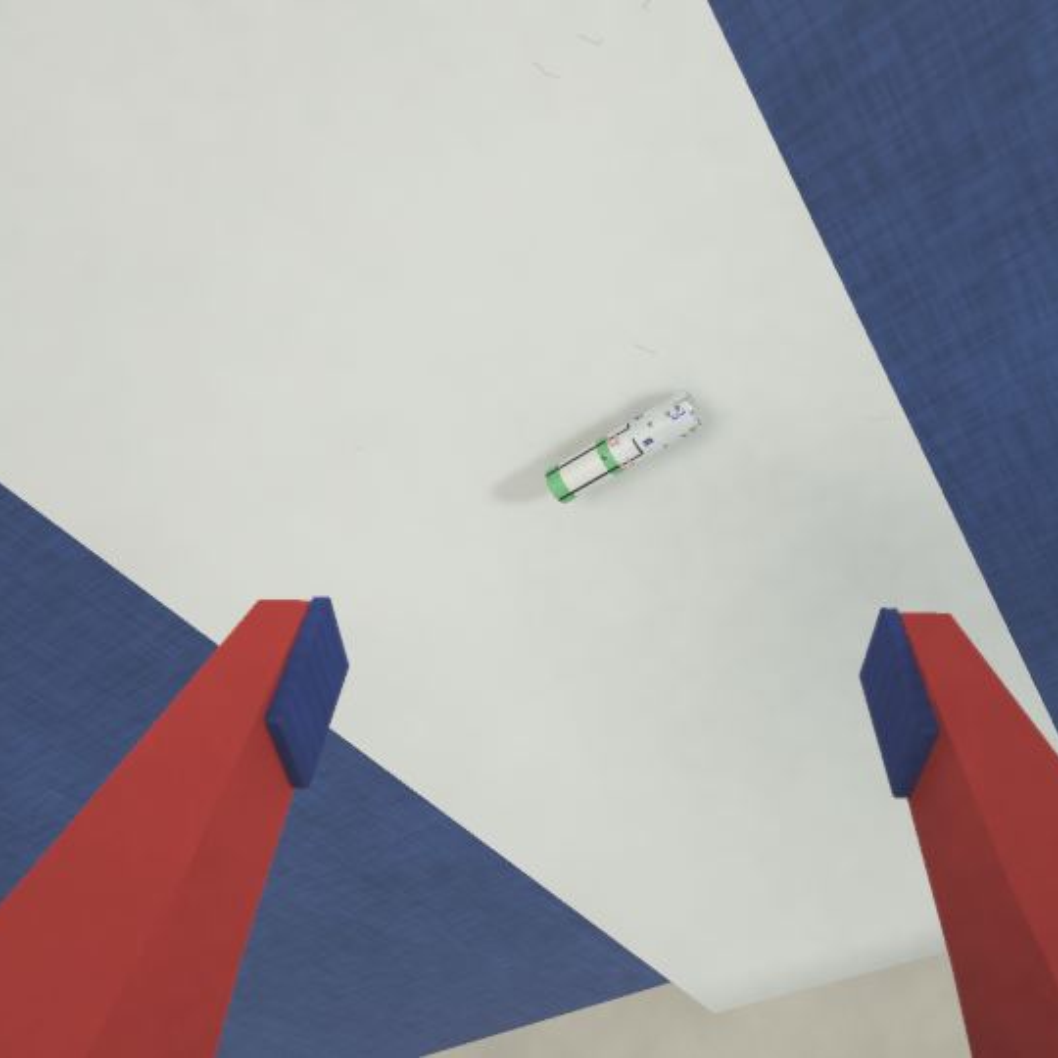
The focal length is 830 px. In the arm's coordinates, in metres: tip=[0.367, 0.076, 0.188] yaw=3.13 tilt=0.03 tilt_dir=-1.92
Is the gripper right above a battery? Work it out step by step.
Battery: pixel (625, 447)
Spot straight below the gripper: (608, 327)
Error right in the picture ≈ 0.004 m
Error up in the picture ≈ -0.029 m
Picture right, in the arm's axes = (cos(yaw), sin(yaw)) = (cos(3.13), sin(3.13)) = (-1.000, 0.012)
Picture up, in the arm's axes = (-sin(yaw), cos(yaw)) = (-0.012, -1.000)
Move = error right × picture right + error up × picture up = 0.004 × (-1.000, 0.012) + (-0.029) × (-0.012, -1.000) = (-0.004, 0.029) m
New position = tip + move = (0.367, 0.076) + (-0.004, 0.029) = (0.363, 0.105) m
Length of the move = √((-0.004)² + 0.029²) = 0.029 m
Lined up (within 0.02 m)? 0.029 ≥ 0.02, so no
